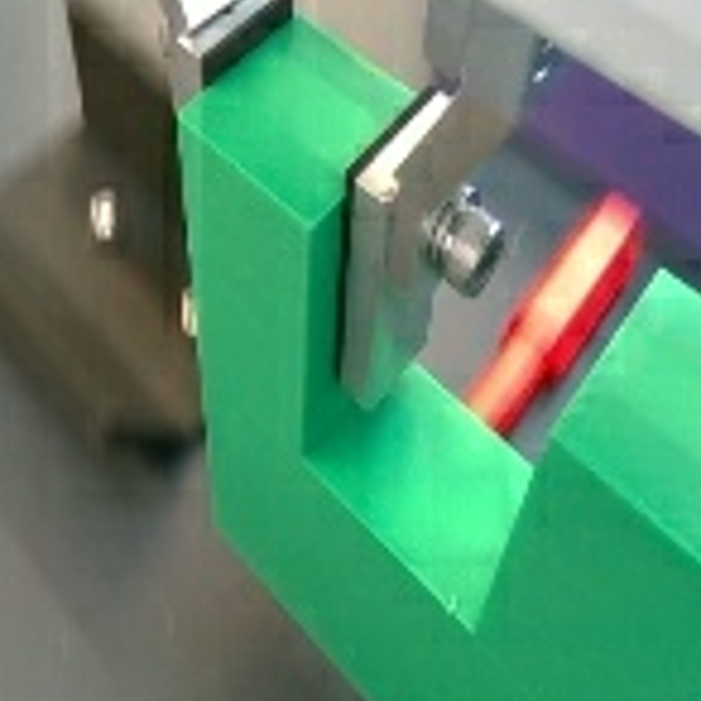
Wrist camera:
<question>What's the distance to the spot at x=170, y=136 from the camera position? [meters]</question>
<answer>Approx. 0.264 meters</answer>
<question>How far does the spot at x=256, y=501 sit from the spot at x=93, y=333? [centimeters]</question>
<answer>Approx. 10.2 centimeters</answer>
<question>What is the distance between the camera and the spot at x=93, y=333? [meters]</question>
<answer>Approx. 0.246 meters</answer>
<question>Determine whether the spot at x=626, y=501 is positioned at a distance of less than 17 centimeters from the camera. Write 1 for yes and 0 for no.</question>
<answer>1</answer>
